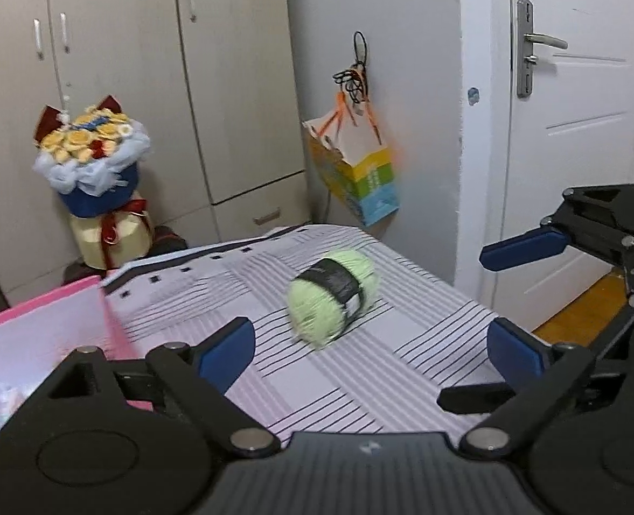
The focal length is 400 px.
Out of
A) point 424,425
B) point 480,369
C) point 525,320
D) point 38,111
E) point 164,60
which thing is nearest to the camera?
point 424,425

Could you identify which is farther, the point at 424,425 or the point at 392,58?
the point at 392,58

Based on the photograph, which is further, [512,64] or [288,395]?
[512,64]

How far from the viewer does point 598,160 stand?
993mm

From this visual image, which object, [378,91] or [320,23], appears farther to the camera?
[320,23]

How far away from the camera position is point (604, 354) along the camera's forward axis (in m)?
0.120

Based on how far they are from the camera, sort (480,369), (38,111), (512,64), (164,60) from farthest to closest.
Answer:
(164,60) → (38,111) → (512,64) → (480,369)

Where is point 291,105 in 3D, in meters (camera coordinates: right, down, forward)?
(-0.089, -0.477, 1.206)

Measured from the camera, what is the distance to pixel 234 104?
1098 millimetres

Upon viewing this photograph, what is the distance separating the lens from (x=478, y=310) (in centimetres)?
45.7

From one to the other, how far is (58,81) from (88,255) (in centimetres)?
44.2

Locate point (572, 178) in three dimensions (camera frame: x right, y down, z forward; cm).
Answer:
(71.2, -21.4, 95.1)

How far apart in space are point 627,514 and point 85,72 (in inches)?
44.06

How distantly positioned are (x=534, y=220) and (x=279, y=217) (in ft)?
2.653

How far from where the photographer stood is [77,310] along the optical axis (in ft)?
1.271

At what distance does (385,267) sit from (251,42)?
850 millimetres

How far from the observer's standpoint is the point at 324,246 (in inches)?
24.42

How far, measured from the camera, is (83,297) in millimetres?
387

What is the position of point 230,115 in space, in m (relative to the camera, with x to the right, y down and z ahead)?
(-0.260, -0.406, 1.104)

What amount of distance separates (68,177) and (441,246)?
2.690ft

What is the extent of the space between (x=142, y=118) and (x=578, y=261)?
1.439 m

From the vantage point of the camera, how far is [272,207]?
52.05 inches

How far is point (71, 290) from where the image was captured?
37.8 centimetres
